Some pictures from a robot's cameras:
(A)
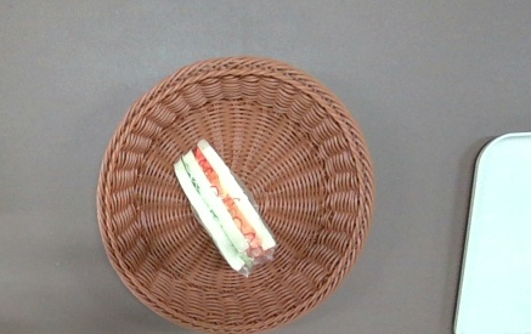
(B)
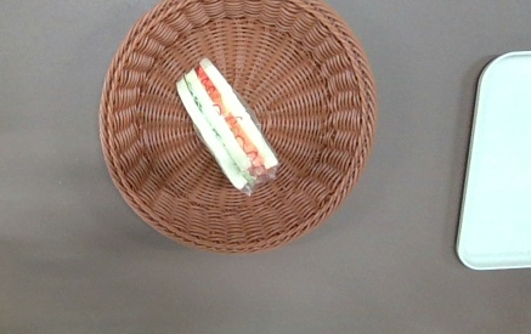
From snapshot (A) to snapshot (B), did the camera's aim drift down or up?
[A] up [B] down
[B] down
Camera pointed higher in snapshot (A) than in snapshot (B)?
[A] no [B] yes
[B] yes
